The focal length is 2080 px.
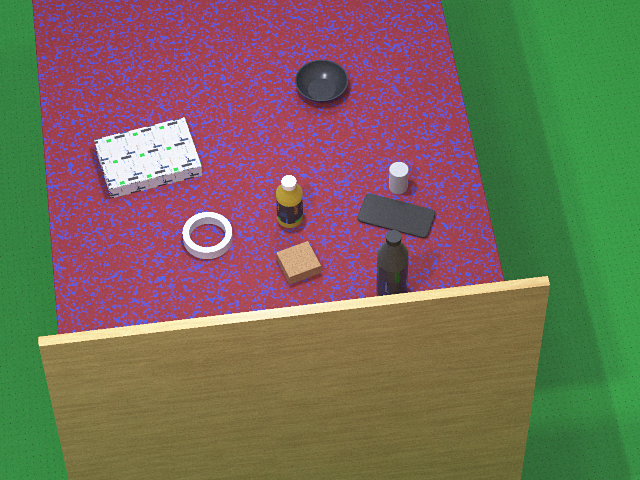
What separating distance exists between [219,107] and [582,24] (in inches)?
51.80

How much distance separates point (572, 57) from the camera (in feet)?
17.51

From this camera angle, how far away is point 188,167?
434.5 centimetres

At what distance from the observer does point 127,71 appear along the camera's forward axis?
4.54 m

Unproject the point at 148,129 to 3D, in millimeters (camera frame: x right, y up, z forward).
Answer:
(-364, 234, 4404)

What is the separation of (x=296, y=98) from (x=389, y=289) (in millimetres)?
568

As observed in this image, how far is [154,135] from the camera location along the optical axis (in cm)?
439.5

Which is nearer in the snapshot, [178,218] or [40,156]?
[178,218]

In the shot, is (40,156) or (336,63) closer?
(336,63)

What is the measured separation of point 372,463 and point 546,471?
57.9cm

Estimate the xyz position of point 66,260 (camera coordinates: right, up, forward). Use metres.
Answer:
(-0.519, -0.042, 4.254)

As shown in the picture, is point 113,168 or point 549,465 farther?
point 549,465

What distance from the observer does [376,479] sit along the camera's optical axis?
4293mm

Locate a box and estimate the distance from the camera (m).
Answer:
(298,262), 4.213 m

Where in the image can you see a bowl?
(321, 81)

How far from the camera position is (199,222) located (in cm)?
429.2

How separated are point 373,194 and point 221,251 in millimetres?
346

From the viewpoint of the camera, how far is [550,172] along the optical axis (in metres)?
5.13

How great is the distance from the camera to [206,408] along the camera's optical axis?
3965 mm
